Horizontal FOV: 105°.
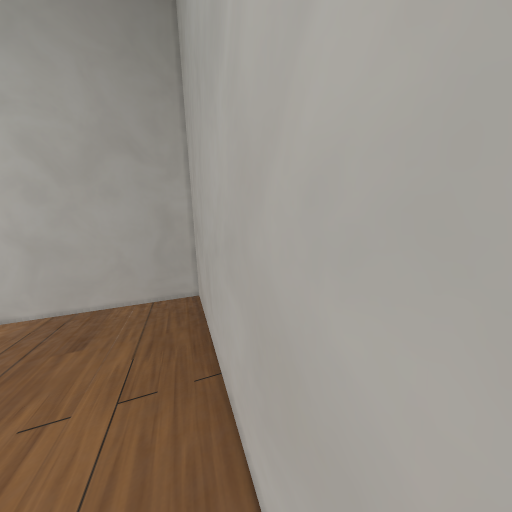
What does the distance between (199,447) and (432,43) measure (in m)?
0.81

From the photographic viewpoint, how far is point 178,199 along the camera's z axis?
5.337ft

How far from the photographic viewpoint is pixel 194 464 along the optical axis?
1.663 ft

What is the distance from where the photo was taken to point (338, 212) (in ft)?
0.48

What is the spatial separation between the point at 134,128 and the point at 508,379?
6.479ft

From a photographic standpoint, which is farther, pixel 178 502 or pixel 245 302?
pixel 178 502

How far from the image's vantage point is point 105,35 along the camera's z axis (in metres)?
1.34

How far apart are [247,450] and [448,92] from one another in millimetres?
700

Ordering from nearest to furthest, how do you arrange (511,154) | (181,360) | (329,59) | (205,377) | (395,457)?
(511,154)
(395,457)
(329,59)
(205,377)
(181,360)

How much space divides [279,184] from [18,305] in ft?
6.73

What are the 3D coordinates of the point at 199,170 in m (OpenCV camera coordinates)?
(-0.275, -0.417, 0.961)

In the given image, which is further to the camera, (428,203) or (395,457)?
(395,457)

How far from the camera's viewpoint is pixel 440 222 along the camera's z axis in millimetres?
90

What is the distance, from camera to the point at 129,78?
1414 millimetres

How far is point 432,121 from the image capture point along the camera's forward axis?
9.0cm

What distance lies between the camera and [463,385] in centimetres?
8.7

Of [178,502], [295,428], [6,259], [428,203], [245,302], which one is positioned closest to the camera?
[428,203]

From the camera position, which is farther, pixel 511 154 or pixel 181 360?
pixel 181 360

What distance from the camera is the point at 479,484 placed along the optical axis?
0.09m

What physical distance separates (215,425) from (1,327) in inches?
66.73

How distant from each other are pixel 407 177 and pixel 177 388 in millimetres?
928

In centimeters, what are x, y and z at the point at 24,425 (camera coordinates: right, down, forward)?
(-73.5, 53.8, 62.5)

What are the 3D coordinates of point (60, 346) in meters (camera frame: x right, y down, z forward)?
(-1.046, 0.484, 1.055)
